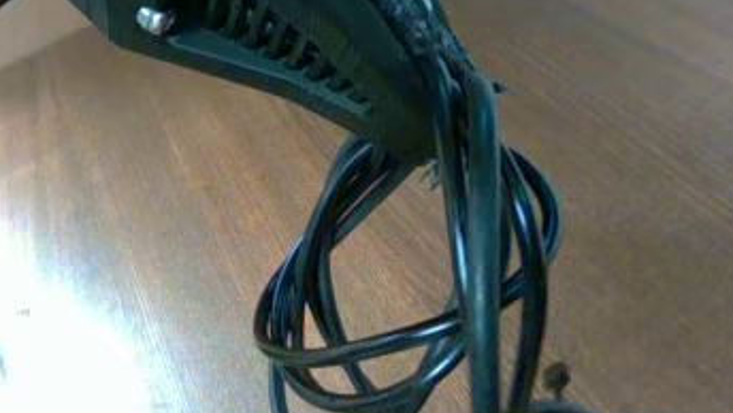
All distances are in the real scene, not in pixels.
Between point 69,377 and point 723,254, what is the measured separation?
0.42 m

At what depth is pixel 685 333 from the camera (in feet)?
1.28

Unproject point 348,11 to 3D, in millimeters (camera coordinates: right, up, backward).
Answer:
(-3, 33, -116)

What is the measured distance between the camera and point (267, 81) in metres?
0.14

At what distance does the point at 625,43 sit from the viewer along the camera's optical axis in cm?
57.6

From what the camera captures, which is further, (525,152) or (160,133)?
(160,133)

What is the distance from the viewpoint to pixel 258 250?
1.668 ft

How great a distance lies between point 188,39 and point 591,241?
1.166 ft

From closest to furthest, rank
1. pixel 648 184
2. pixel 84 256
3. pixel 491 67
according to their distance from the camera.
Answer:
pixel 648 184
pixel 84 256
pixel 491 67

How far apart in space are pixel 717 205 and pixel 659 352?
4.51 inches

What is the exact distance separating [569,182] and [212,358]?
0.879ft

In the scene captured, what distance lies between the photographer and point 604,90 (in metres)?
0.54

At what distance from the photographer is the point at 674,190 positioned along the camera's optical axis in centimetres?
46.0

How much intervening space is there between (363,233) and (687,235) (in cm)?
20.4

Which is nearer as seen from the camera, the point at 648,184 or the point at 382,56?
the point at 382,56

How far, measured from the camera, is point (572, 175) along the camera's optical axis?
0.49m

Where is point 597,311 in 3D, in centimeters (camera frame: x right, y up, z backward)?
(13.1, -6.0, -41.1)

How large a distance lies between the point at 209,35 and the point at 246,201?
412 millimetres

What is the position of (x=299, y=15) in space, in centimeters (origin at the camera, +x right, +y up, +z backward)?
(-1.2, 3.2, -11.7)

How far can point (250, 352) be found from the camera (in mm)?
444

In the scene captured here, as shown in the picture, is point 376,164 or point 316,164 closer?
point 376,164

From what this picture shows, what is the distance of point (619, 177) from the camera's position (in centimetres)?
47.8

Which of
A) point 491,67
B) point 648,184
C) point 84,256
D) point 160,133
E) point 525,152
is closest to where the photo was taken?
point 648,184
